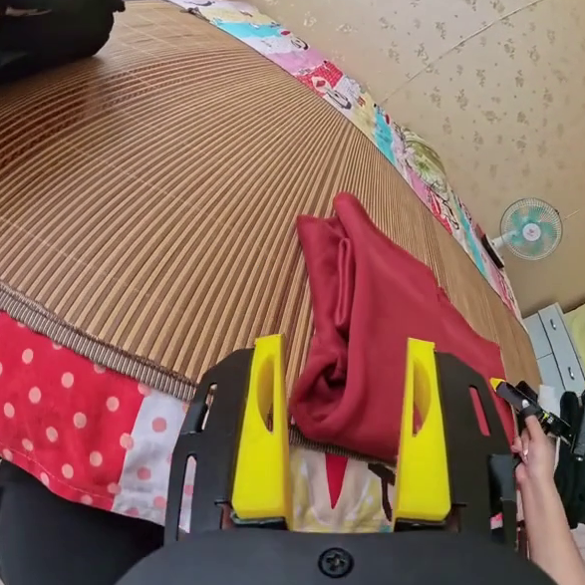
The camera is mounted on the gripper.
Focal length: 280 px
Query: how far is it point 447,281 to point 183,275
(1) 1.415 m
(2) 0.724 m
(3) 0.371 m
Result: 2
Query: Give me the range from the camera to point 360,167.
(1) 0.708 m
(2) 0.376 m
(3) 0.106 m
(4) 0.200 m
Result: 1
Query: closest to cam between point 311,439 and point 447,281?
(1) point 447,281
(2) point 311,439
Result: 2
Query: What's the depth to point 192,217?
(1) 0.148 m
(2) 0.301 m
(3) 0.613 m
(4) 0.072 m
Result: 2
Query: How far do you reckon point 311,439 is from point 360,167?
(1) 0.679 m
(2) 0.218 m
(3) 0.385 m
Result: 1
